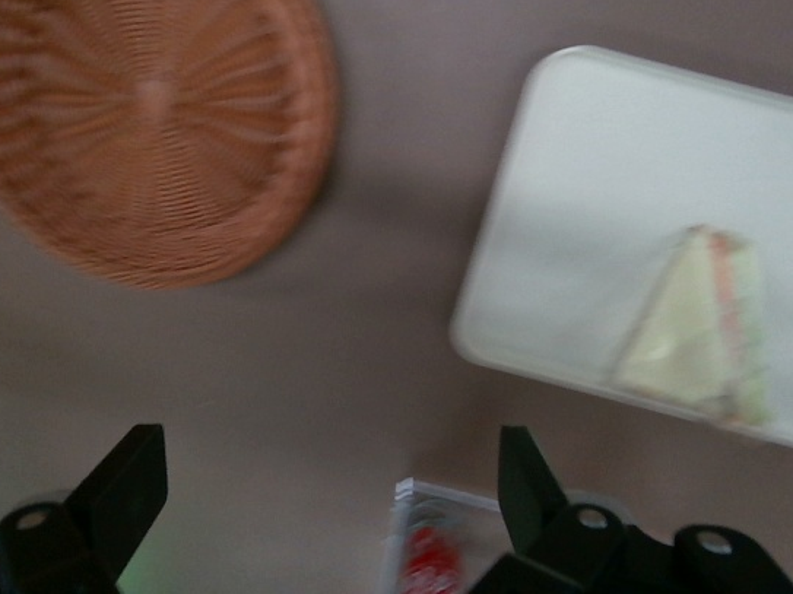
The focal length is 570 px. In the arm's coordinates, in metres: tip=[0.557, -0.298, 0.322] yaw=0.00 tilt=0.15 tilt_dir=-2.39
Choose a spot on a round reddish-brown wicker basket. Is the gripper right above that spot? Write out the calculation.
Round reddish-brown wicker basket: at (143, 83)
Going straight down, the gripper lands at: (403, 214)
Gap right in the picture ≈ -0.206 m
Gap up in the picture ≈ 0.107 m
Picture right, in the arm's axes = (cos(yaw), sin(yaw)) = (cos(0.00), sin(0.00)) = (1.000, 0.000)
Picture up, in the arm's axes = (-sin(yaw), cos(yaw)) = (0.000, 1.000)
Move = gap right × picture right + gap up × picture up = -0.206 × (1.000, 0.000) + 0.107 × (0.000, 1.000) = (-0.206, 0.107) m
Goal = tip + move = (0.557, -0.298) + (-0.206, 0.107) = (0.351, -0.191) m
Distance to move = √((-0.206)² + 0.107²) = 0.232 m
Lined up (within 0.02 m)? 0.232 ≥ 0.02, so no
